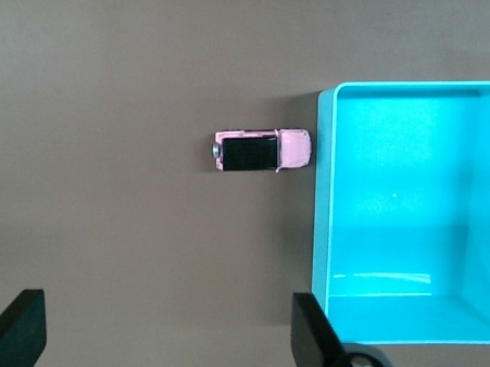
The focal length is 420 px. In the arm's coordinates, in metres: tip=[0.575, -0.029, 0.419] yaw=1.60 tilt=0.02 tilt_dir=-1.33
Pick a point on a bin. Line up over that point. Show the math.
Bin: at (324, 211)
Where the gripper would land: (196, 153)
Offset right in the image ~ 0.159 m
Offset up in the image ~ -0.065 m
Image right, in the arm's axes = (cos(yaw), sin(yaw)) = (cos(1.60), sin(1.60)) = (-0.029, 1.000)
Image up, in the arm's axes = (-sin(yaw), cos(yaw)) = (-1.000, -0.029)
Move = offset right * image right + offset up * image up = 0.159 * (-0.029, 1.000) + (-0.065) * (-1.000, -0.029) = (0.060, 0.161) m
New position = tip + move = (0.575, -0.029) + (0.060, 0.161) = (0.635, 0.132) m
Distance to move = sqrt(0.060**2 + 0.161**2) = 0.172 m
Lined up before moving (within 0.02 m)? 0.172 >= 0.02, so no
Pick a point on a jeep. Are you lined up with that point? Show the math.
Jeep: at (261, 151)
Where the gripper would land: (196, 153)
Offset right in the image ~ 0.083 m
Offset up in the image ~ 0.009 m
Image right, in the arm's axes = (cos(yaw), sin(yaw)) = (cos(1.60), sin(1.60)) = (-0.029, 1.000)
Image up, in the arm's axes = (-sin(yaw), cos(yaw)) = (-1.000, -0.029)
Move = offset right * image right + offset up * image up = 0.083 * (-0.029, 1.000) + 0.009 * (-1.000, -0.029) = (-0.011, 0.083) m
New position = tip + move = (0.575, -0.029) + (-0.011, 0.083) = (0.564, 0.054) m
Distance to move = sqrt((-0.011)**2 + 0.083**2) = 0.084 m
Lined up (within 0.02 m)? 0.084 >= 0.02, so no
